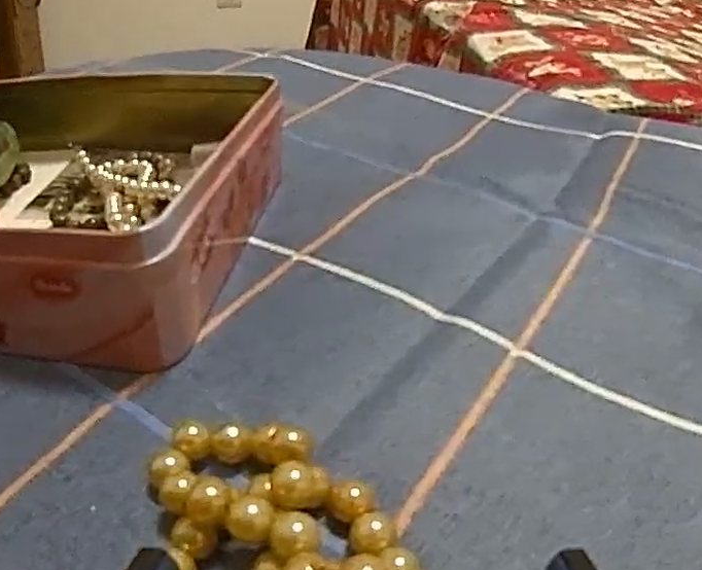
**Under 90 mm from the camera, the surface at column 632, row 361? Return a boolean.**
False

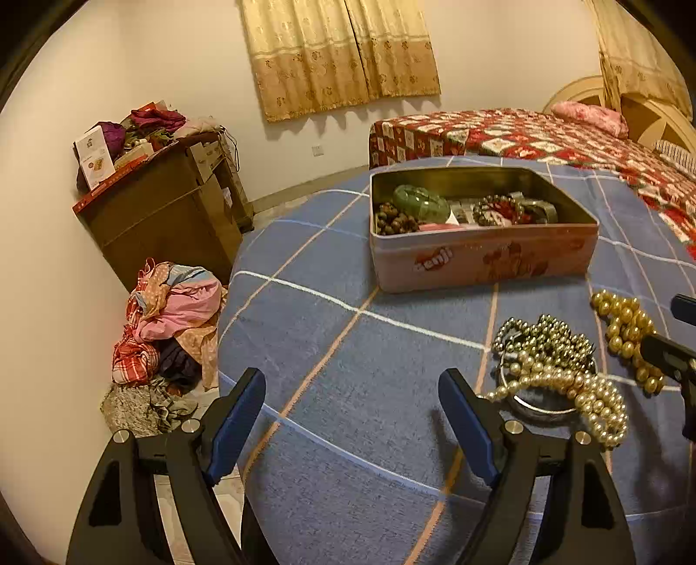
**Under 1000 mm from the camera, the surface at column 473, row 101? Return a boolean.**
False

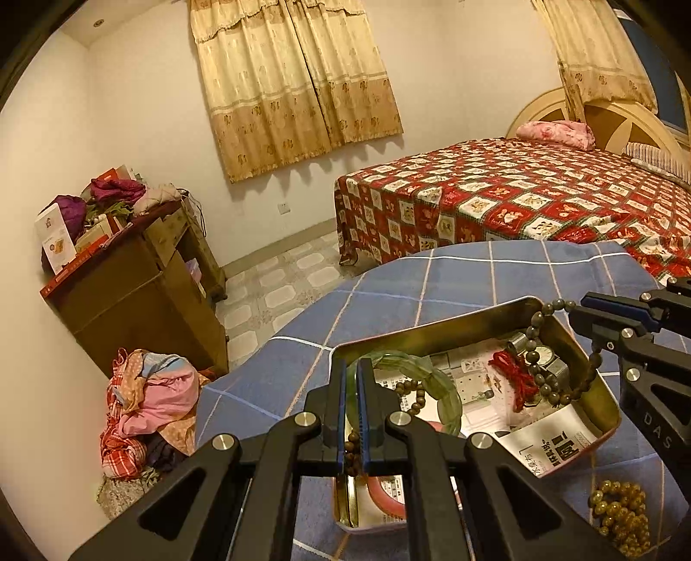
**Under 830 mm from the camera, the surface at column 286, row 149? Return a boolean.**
False

